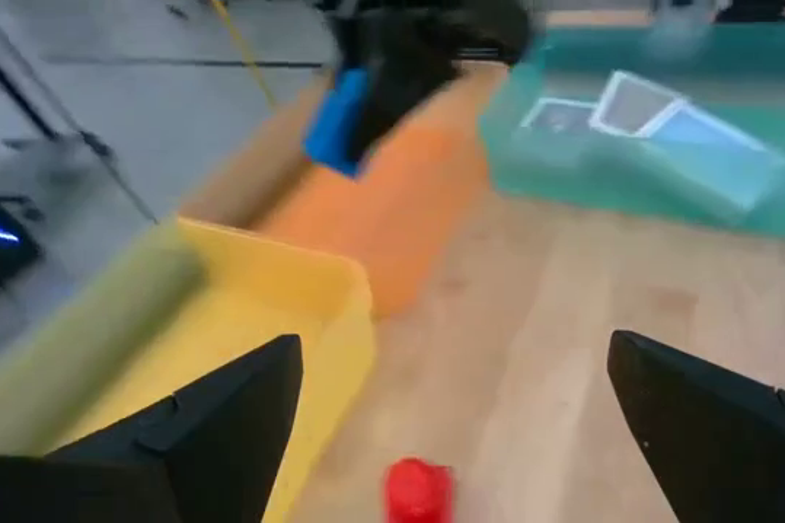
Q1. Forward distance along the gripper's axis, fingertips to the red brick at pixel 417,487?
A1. 5.4 centimeters

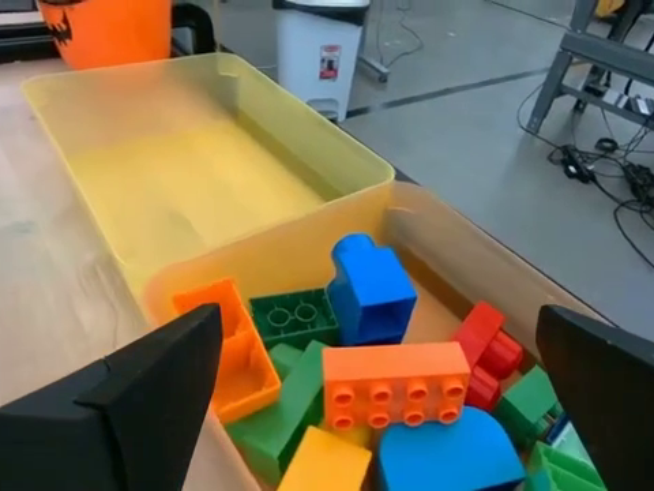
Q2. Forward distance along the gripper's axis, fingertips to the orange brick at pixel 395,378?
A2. 6.2 centimeters

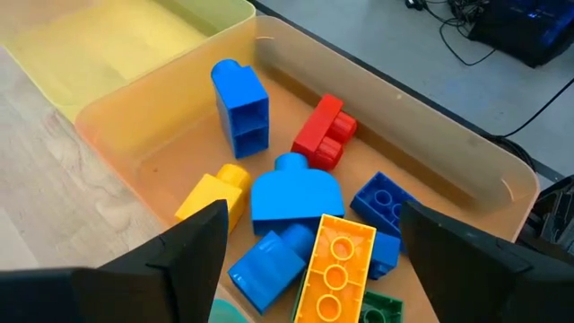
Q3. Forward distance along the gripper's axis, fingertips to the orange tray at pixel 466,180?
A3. 10.8 centimeters

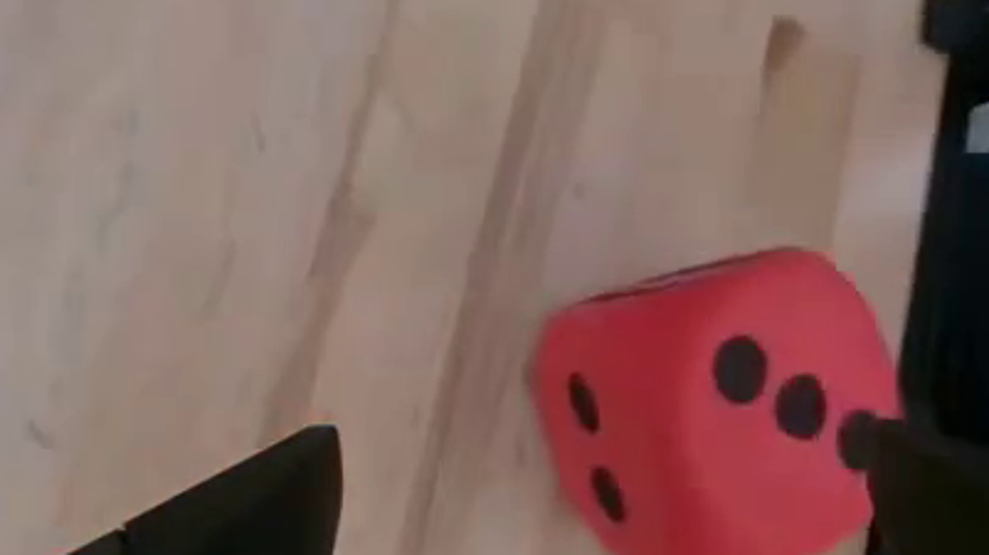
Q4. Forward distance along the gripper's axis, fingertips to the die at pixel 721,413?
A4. 7.4 centimeters

